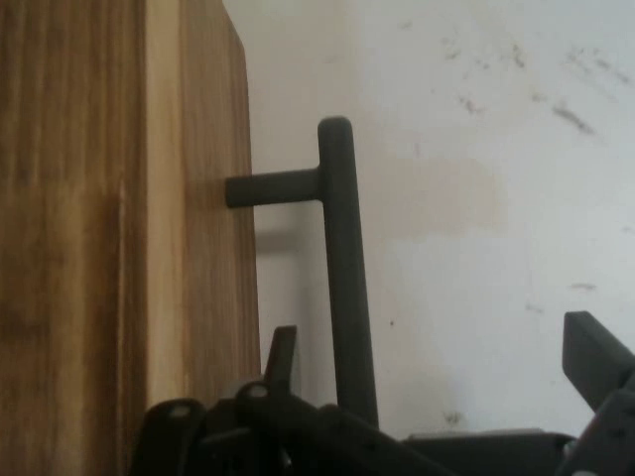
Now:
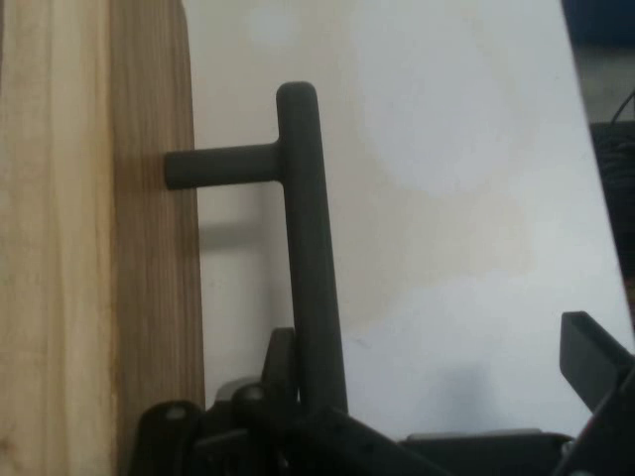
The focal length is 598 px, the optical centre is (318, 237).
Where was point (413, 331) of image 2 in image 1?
out of view
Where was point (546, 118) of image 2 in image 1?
out of view
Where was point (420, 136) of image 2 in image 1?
out of view
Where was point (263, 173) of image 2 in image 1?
moved
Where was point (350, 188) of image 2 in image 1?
out of view
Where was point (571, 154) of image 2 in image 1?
out of view
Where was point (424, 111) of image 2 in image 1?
out of view
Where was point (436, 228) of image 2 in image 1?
out of view
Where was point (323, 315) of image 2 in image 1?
moved
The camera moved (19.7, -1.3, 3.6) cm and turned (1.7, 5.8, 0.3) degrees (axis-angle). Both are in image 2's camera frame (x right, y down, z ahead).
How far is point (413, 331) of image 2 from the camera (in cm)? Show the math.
In image 1: out of view, so can't triangulate
Estimated depth ≈ 25.9 cm
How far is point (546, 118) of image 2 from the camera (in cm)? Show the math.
In image 1: out of view, so can't triangulate
Estimated depth ≈ 28.0 cm
